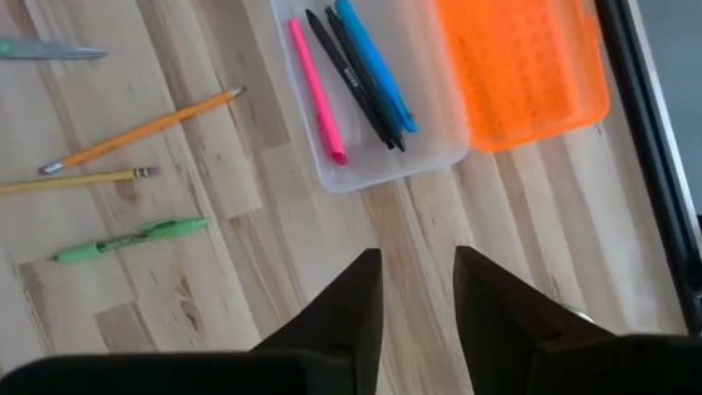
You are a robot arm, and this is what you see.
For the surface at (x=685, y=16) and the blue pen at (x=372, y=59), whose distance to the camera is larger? the surface at (x=685, y=16)
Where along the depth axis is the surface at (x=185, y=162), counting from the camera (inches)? about 14.7 inches
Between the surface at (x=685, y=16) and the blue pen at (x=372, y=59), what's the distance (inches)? about 52.5 inches
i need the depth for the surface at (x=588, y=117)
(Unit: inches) about 14.1 inches
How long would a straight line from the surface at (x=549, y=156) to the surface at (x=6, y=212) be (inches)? about 19.6 inches
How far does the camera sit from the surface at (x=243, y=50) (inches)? about 14.6 inches
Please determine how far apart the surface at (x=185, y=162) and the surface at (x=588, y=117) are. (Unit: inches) about 14.6 inches
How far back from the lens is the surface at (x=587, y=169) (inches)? about 15.2 inches
